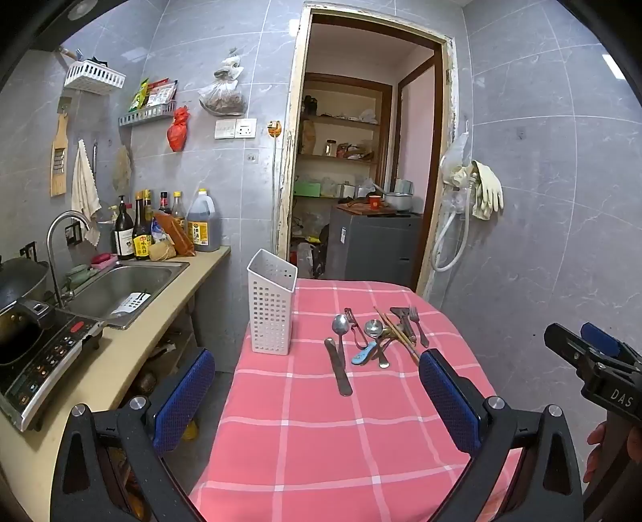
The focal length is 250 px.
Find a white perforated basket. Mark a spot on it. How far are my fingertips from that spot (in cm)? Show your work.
Where the fingertips would meet: pixel (316, 344), depth ≈ 13.1 cm
White perforated basket: pixel (271, 305), depth ≈ 40.5 cm
Forward = object depth − fingertip depth = 40.5 − 13.1 = 27.4 cm
Right of the fingertips ≈ -7.5 cm
Down from the fingertips ≈ 0.8 cm
Total distance = √(forward² + right² + down²) = √(27.4² + (-7.5)² + 0.8²) = 28.4 cm
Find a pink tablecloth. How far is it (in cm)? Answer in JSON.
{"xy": [321, 422], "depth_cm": 30.1}
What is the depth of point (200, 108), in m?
0.765
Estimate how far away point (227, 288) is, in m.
1.094
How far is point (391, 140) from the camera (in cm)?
190.4
